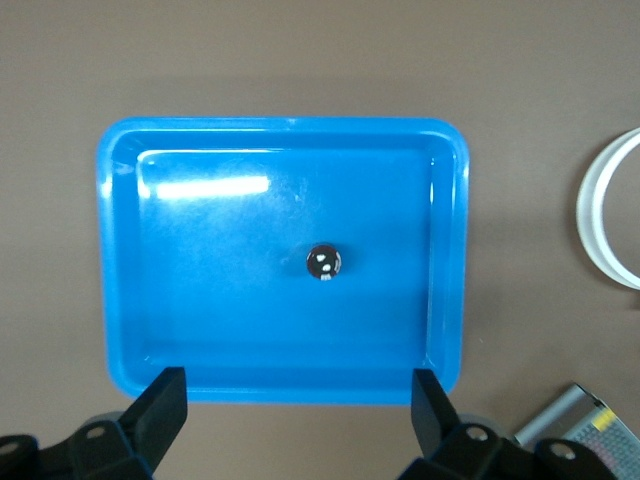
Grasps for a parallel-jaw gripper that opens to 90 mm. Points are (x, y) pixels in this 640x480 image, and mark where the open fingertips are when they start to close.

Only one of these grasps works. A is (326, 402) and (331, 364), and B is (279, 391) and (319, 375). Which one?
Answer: A

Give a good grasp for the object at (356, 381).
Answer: [[309, 359], [311, 407]]

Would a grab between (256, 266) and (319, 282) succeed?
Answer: No

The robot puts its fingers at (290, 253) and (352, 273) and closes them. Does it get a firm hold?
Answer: Yes

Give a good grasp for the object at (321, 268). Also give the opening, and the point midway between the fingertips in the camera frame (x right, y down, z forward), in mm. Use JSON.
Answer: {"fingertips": [[296, 259], [349, 256]], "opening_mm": 51, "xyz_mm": [0, 13, 368]}

